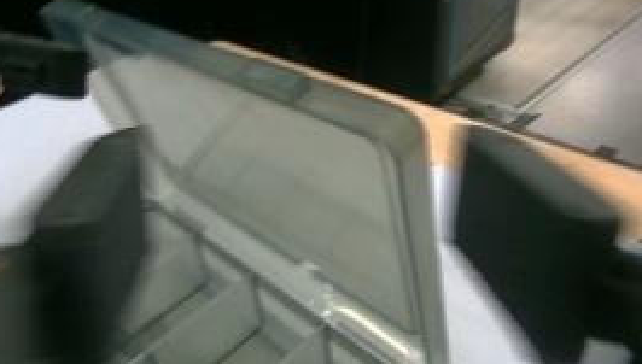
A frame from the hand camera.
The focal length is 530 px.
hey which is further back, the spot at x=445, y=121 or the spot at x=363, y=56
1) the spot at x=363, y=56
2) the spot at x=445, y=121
1) the spot at x=363, y=56
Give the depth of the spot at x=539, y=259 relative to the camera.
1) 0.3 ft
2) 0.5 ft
1) 0.3 ft
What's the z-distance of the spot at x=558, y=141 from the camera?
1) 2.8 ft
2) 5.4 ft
2) 5.4 ft
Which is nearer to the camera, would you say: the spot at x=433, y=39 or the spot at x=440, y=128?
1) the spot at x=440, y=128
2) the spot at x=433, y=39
1) the spot at x=440, y=128
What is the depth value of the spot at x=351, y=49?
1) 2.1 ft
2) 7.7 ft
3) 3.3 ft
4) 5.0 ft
4) 5.0 ft
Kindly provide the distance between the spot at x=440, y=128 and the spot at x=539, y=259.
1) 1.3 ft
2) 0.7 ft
1) 1.3 ft
